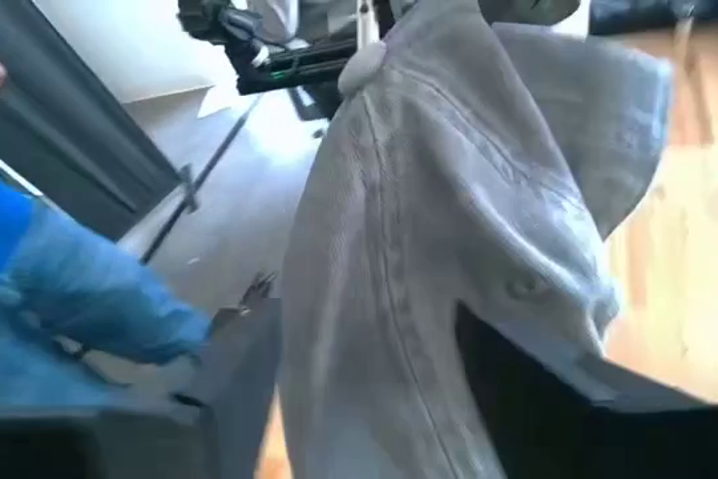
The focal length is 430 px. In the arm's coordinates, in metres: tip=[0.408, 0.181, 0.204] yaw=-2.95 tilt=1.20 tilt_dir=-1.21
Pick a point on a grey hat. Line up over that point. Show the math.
Grey hat: pixel (488, 157)
Where the gripper would land: (374, 313)
Offset right in the image ≈ 0.038 m
Offset up in the image ≈ 0.027 m
Image right, in the arm's axes = (cos(yaw), sin(yaw)) = (cos(-2.95), sin(-2.95)) = (-0.982, -0.190)
Image up, in the arm's axes = (-sin(yaw), cos(yaw)) = (0.190, -0.982)
Move = offset right × image right + offset up × image up = 0.038 × (-0.982, -0.190) + 0.027 × (0.190, -0.982) = (-0.032, -0.034) m
Target = tip + move = (0.408, 0.181) + (-0.032, -0.034) = (0.376, 0.147) m
Distance to move = √((-0.032)² + (-0.034)²) = 0.047 m
Lined up before moving (within 0.02 m)? 0.047 ≥ 0.02, so no
